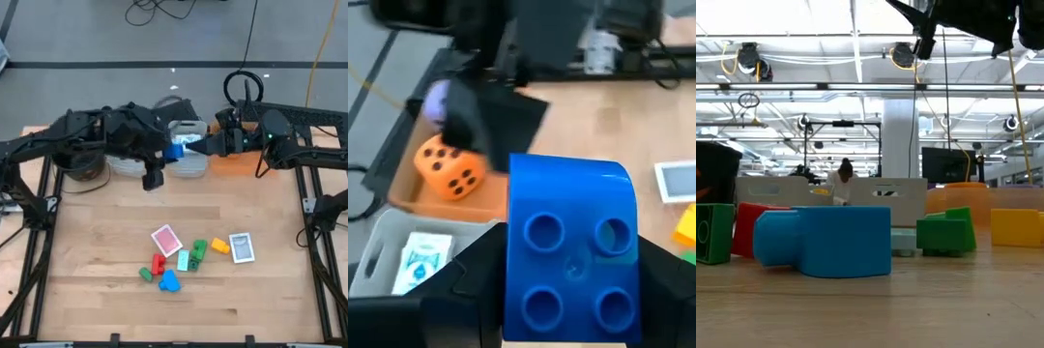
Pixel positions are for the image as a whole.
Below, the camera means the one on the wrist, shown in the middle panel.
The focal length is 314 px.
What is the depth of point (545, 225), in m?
0.076
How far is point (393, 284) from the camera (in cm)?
46.7
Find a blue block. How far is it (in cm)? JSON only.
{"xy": [571, 253], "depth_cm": 7.5}
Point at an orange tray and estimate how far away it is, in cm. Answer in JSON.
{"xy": [408, 193], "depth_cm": 51.5}
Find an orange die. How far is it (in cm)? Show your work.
Position in the image: (450, 169)
Edge pixels: (424, 141), (473, 190)
Apparent size = sqrt((473 - 424)**2 + (190 - 141)**2) = 69 px
True size ~ 11.1 cm
Depth = focal length * true size / apparent size = 314 * 11.1 / 69 = 50.5 cm
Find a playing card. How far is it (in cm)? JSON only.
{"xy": [420, 261], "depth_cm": 44.5}
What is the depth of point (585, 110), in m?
0.579
